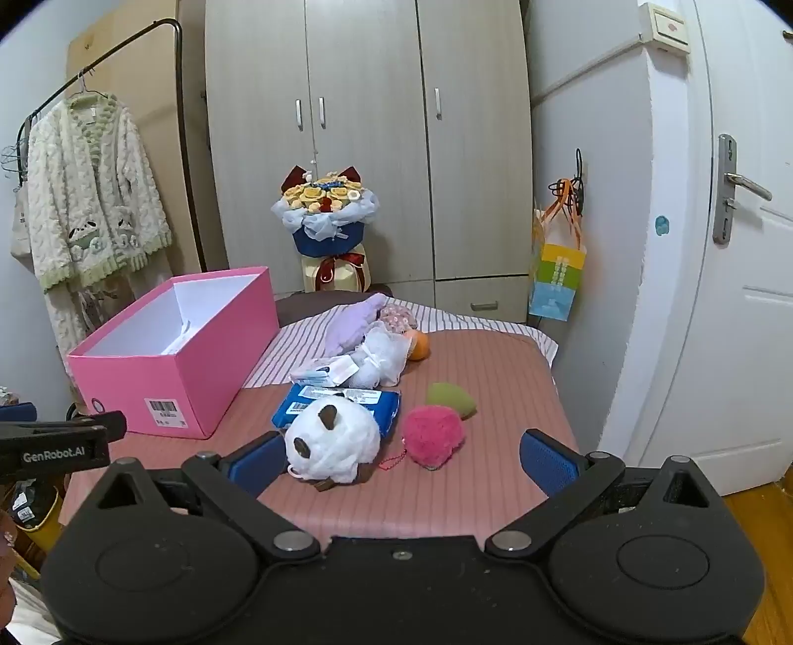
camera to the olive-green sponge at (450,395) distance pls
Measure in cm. I'd estimate 37 centimetres.
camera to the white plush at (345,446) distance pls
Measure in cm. I'd estimate 29 centimetres.
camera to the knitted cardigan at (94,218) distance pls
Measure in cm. I'd estimate 80 centimetres.
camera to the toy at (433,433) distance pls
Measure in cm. I'd estimate 32 centimetres.
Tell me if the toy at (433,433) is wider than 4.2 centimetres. yep
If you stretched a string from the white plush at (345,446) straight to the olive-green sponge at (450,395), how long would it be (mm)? Roughly 126 millimetres.
